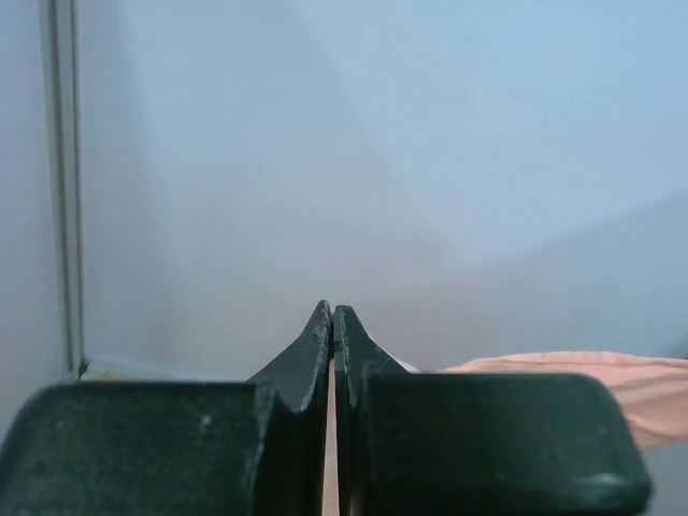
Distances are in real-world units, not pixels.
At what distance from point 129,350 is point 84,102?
1.577ft

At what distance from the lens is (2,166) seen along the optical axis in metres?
0.477

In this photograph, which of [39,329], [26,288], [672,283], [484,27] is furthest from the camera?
[672,283]

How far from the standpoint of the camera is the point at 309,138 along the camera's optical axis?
0.622 meters

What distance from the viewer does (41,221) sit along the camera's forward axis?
583mm

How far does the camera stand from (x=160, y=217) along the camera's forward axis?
0.685 meters

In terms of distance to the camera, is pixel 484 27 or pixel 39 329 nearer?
pixel 484 27

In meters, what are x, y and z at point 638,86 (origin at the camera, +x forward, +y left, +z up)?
(0.572, -0.402, 0.238)

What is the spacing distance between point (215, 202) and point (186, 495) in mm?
681

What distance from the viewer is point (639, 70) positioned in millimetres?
560

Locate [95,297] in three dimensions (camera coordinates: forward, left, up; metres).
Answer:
(0.768, 0.458, -0.067)

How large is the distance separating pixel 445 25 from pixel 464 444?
614 mm

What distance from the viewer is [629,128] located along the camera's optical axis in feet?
1.984

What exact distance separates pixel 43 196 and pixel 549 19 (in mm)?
712

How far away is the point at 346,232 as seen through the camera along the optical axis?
702 mm

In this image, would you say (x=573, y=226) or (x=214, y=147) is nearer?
(x=214, y=147)

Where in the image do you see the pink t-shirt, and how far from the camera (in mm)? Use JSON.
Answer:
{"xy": [634, 381], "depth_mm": 412}

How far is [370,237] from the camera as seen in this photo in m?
0.708
